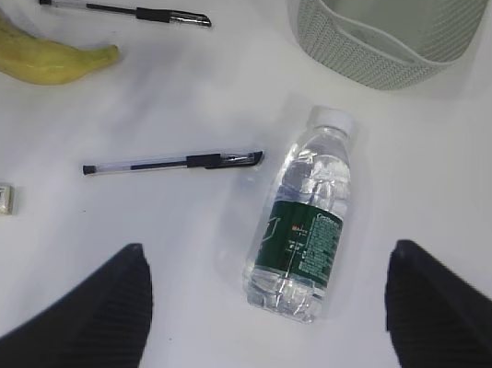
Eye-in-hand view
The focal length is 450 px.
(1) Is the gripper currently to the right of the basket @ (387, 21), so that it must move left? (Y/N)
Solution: N
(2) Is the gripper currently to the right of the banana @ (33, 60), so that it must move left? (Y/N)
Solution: Y
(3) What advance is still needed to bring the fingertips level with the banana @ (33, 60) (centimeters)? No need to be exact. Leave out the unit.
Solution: 27
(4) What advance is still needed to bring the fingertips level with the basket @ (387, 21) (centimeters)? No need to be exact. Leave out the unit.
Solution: 40
